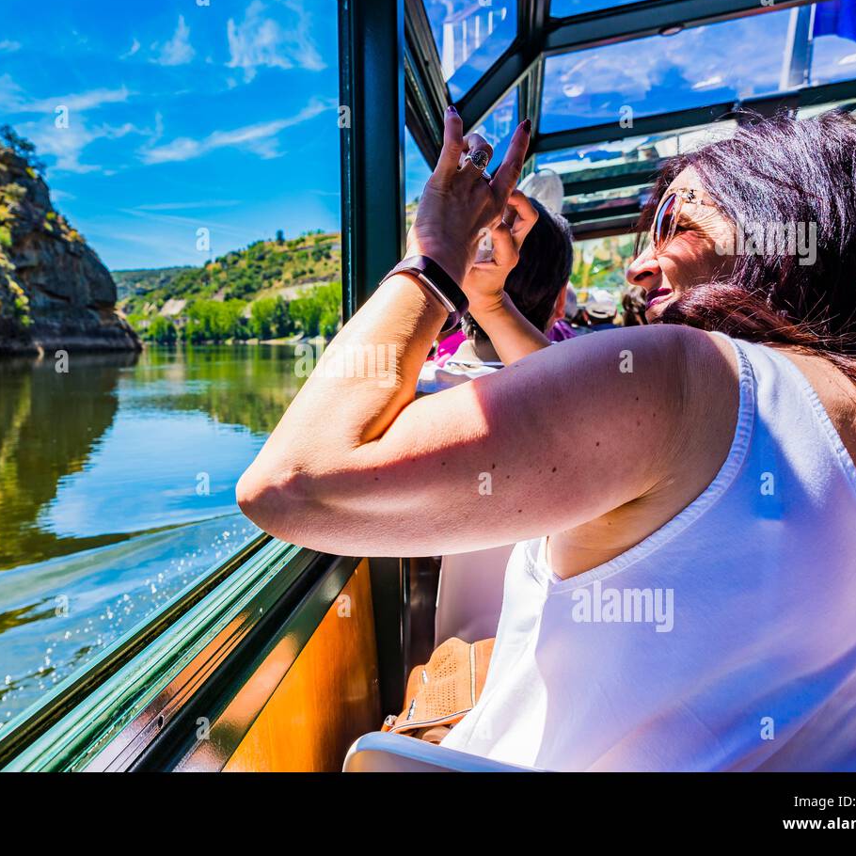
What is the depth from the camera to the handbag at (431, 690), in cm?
113.0
